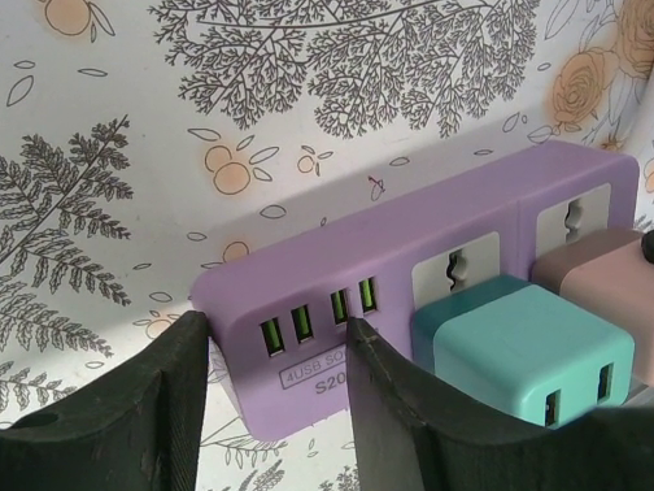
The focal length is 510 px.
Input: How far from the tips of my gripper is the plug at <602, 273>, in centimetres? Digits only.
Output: 10.0
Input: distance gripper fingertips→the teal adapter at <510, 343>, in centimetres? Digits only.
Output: 6.4
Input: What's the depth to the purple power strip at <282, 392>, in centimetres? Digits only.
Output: 14.7
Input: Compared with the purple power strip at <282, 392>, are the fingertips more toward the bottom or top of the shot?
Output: top
